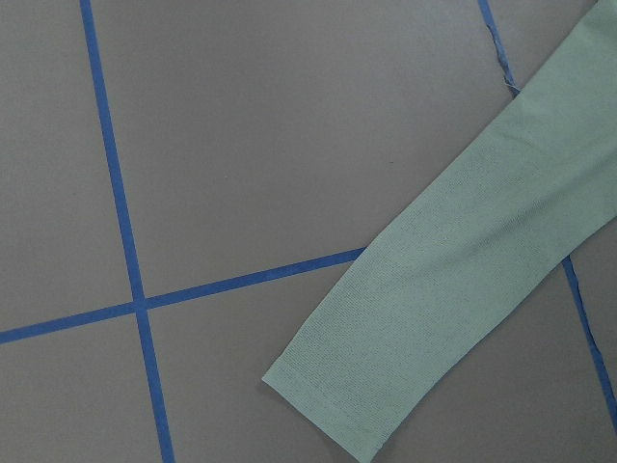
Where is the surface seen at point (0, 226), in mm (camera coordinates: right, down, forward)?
(-277, -7, 402)

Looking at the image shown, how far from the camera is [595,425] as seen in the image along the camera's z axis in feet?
1.352

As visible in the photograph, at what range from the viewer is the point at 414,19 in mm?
464

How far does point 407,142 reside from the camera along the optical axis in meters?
0.443

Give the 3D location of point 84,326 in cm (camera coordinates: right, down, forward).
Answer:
(-19.7, 8.1, 39.4)

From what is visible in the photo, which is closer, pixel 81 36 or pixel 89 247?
pixel 89 247

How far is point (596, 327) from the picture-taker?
0.427 meters

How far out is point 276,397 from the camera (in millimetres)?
397

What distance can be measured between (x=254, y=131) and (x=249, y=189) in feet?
0.189

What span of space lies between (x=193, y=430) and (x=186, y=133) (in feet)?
0.883

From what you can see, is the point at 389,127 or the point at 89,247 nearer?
the point at 89,247

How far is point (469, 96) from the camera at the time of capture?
455mm

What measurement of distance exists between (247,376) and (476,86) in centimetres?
36.3

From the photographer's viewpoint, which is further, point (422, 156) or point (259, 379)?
point (422, 156)

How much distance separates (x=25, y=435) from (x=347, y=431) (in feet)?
0.899

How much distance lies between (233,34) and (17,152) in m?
0.233

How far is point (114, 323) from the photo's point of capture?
0.396m

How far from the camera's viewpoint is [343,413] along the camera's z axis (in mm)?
397

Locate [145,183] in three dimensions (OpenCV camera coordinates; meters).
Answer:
(-0.152, -0.047, 0.417)

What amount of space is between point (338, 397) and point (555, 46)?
0.423 metres

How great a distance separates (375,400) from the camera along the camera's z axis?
0.400 meters
